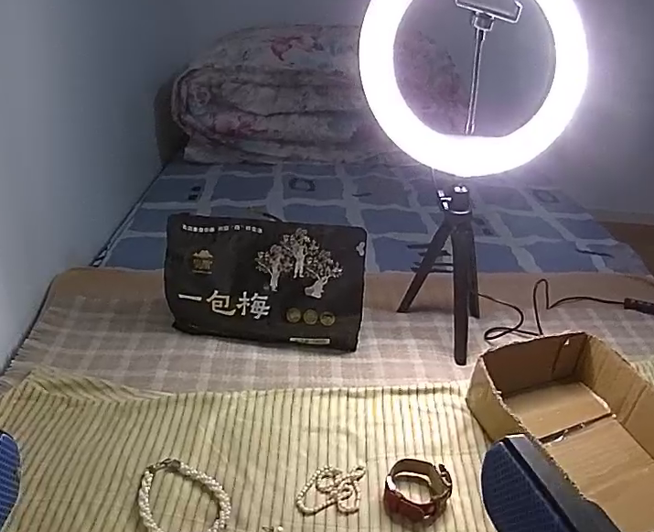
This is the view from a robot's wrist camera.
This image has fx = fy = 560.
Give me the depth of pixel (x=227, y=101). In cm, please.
Around 128.3 centimetres
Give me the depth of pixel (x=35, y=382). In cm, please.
Around 54.3 centimetres
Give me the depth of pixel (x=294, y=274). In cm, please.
Around 64.3 centimetres
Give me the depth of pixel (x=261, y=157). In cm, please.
Around 135.7 centimetres
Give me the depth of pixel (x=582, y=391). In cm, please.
Around 59.2 centimetres
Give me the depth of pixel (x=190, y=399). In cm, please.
Around 55.7 centimetres
